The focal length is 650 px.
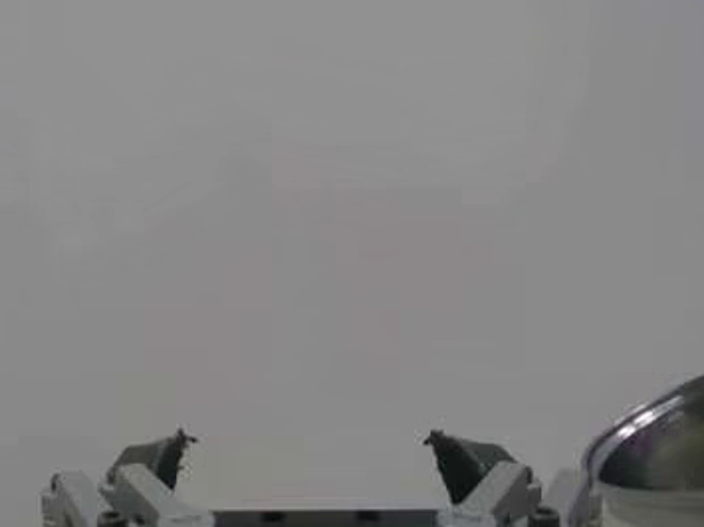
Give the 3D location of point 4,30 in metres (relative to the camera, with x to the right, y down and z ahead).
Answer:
(-0.360, -0.242, 0.647)

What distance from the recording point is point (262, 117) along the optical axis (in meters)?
0.671

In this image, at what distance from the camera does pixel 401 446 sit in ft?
2.167

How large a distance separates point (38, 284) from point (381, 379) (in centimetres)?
36.2

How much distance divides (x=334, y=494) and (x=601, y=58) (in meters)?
0.531

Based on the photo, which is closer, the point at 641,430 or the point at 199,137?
the point at 641,430

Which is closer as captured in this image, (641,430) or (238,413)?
(641,430)

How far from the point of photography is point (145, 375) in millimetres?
635

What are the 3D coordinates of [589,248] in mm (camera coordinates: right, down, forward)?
(245, -14, 714)

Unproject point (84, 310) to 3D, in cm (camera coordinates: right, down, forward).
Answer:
(-27.2, 4.7, 63.3)

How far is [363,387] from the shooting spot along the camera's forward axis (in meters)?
0.661

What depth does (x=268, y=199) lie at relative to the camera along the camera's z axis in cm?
66.5

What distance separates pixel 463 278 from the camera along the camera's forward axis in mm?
694

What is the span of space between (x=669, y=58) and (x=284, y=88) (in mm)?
411

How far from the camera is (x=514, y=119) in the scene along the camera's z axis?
2.319ft

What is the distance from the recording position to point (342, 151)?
2.227 ft

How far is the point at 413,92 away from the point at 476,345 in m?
0.269

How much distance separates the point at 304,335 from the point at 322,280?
5.9 cm

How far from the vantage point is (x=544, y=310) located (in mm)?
701

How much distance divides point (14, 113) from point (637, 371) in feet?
2.276
